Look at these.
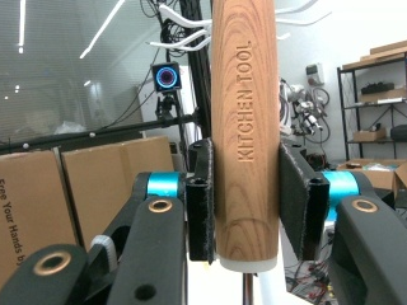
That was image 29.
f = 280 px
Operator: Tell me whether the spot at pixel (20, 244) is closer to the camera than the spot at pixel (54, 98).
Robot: yes
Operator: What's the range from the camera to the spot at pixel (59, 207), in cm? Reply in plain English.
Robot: It's roughly 183 centimeters from the lens.
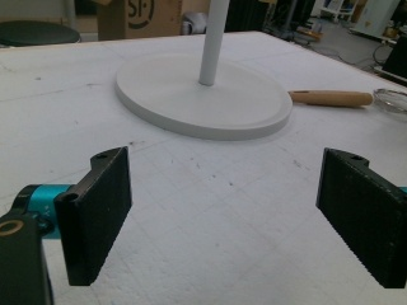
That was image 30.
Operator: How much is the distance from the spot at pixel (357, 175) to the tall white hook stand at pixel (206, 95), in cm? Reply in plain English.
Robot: Estimated: 25 centimeters.
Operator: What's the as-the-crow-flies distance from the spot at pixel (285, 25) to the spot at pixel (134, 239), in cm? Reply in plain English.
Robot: Around 359 centimeters, point to point.
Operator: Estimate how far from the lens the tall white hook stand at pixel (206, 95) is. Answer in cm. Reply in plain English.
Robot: About 32 centimeters from the camera.
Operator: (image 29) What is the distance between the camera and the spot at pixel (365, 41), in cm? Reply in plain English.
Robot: I'd say 262 centimeters.
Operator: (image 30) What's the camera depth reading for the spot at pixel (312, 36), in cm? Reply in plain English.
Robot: Close to 335 centimeters.
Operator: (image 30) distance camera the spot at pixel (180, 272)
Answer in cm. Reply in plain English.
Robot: That's 15 centimeters.
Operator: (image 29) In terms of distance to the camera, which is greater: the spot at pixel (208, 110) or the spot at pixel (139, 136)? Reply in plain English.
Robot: the spot at pixel (139, 136)
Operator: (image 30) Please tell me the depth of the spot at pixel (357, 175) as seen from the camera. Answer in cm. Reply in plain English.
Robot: That's 9 centimeters.
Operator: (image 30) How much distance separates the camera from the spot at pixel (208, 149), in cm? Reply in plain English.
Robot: The depth is 26 centimeters.
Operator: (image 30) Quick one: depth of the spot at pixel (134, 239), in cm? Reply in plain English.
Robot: Looks like 16 centimeters.
